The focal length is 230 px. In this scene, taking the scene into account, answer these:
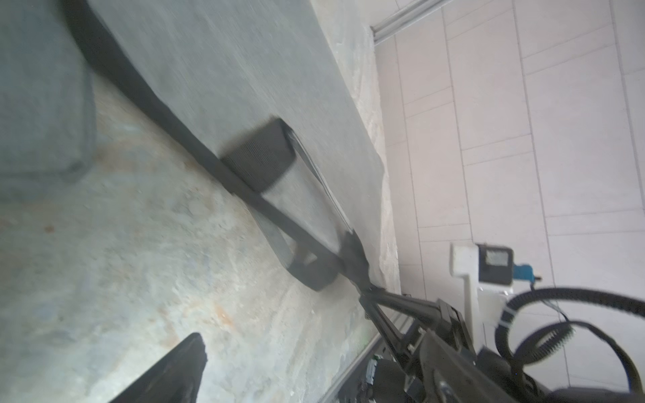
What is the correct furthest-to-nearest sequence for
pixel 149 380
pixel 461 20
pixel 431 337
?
1. pixel 461 20
2. pixel 431 337
3. pixel 149 380

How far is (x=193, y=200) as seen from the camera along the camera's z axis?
0.179 m

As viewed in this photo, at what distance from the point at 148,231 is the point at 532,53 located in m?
0.763

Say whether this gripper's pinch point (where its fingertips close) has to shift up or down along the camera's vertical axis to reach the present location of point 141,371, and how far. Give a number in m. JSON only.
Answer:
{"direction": "down", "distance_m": 0.046}

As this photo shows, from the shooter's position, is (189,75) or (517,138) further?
(517,138)

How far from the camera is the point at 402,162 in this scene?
65.5 centimetres

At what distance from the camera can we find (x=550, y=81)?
0.482 metres

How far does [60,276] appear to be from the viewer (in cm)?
11.9

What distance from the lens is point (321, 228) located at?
0.242 metres

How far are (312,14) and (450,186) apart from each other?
0.486 metres

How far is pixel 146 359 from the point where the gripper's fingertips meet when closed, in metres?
0.125

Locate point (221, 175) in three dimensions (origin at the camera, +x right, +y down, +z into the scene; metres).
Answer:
(-0.075, -0.025, 0.179)

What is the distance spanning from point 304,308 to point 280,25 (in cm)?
31.4

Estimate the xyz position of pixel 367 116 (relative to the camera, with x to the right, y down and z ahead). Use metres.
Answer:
(0.123, -0.201, 0.526)

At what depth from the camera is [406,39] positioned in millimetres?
645

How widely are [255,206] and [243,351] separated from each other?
120mm

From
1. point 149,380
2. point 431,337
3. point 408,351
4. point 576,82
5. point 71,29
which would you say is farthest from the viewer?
point 576,82

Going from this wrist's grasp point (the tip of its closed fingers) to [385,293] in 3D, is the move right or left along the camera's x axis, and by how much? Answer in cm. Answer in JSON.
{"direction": "right", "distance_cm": 8.5}

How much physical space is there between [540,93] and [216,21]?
2.147 ft

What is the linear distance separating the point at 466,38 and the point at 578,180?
394 millimetres

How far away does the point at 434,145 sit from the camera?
1.998 feet

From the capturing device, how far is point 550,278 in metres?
0.481

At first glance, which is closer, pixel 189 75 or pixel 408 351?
pixel 189 75

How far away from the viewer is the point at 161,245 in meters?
0.158

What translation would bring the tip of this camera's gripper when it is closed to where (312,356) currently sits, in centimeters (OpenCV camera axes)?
(-0.3, 11.6, 17.5)

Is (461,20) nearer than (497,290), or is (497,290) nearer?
(497,290)

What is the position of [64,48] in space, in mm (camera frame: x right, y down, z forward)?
(-117, -71, 105)
